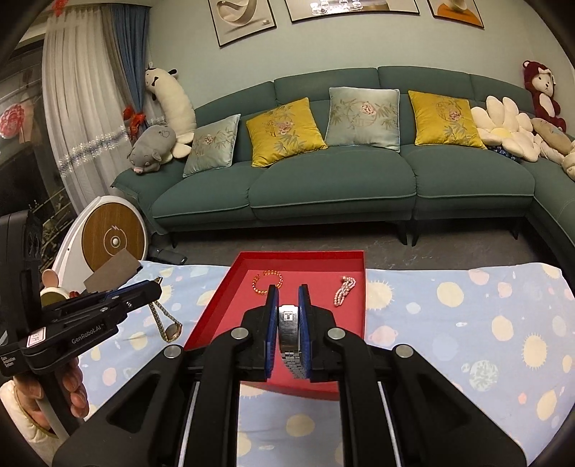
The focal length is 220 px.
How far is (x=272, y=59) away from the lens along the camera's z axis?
1.227 metres

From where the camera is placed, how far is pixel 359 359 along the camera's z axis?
0.203ft

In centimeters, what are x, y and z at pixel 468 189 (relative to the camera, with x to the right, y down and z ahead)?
(70.0, -16.9, 63.2)

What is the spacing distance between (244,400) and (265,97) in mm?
1577

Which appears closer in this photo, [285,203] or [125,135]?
[285,203]

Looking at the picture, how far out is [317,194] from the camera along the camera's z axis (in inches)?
33.12

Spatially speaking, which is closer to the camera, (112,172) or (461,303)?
(461,303)

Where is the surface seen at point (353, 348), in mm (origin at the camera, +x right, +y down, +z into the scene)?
(23, 40, 68)

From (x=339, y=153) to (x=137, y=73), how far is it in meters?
1.802

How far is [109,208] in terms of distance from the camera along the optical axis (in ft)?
3.058

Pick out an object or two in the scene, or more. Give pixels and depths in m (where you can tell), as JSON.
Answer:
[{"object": "cloth", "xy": [467, 324], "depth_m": 0.225}, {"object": "red tray", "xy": [222, 298], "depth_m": 0.359}, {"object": "silver watch", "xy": [290, 329], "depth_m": 0.098}, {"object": "orange bead bracelet", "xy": [267, 278]}]

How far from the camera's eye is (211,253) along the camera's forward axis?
1.257 m

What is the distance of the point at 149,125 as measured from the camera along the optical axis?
1.468m

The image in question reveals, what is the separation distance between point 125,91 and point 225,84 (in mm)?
860

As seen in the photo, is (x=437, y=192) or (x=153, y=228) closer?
(x=437, y=192)

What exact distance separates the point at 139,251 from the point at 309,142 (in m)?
1.190

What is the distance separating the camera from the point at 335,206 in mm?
834

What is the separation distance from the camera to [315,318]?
0.089 m
